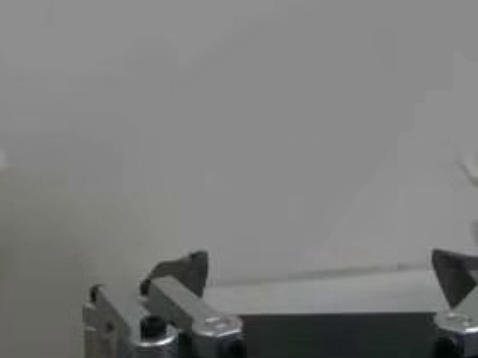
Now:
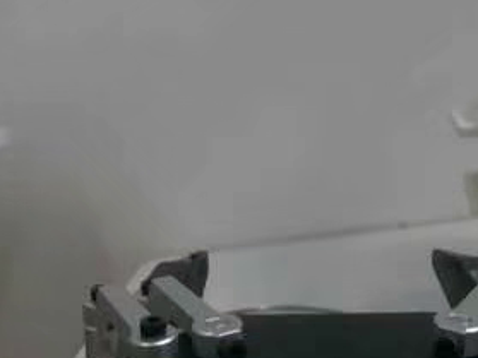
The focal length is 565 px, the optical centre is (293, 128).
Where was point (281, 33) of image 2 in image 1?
[285, 67]
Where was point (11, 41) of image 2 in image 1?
[11, 63]
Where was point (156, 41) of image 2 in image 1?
[159, 69]
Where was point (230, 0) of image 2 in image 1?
[235, 32]
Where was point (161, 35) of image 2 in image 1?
[164, 63]
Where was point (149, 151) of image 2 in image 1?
[146, 180]
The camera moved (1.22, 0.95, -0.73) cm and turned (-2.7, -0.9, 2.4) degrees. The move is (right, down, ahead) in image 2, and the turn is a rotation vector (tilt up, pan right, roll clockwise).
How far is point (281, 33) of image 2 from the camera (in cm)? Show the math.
Same point in image 1: (285, 67)
Lens distortion: small
With the camera's turn undone = (285, 67) rotated by (2.7, 0.9, -2.4) degrees = (291, 40)
Shift in x = 291 - 281 = 10 px
Pixels from centre = 291 - 293 = -2 px
Depth = (focal length × move right - pixels from centre × move ahead) / shift = (565 × 1.22 - (-2) × (-0.73)) / 10 = (689.3 - 1.46) / 10 = 687.84 / 10 = 68.8 cm
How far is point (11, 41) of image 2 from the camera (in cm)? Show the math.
Same point in image 1: (11, 63)
Lens distortion: small
With the camera's turn undone = (11, 63) rotated by (2.7, 0.9, -2.4) degrees = (17, 48)
Shift in y = 48 - 41 = 7 px, too small to triangulate
Depth ≈ 70.2 cm
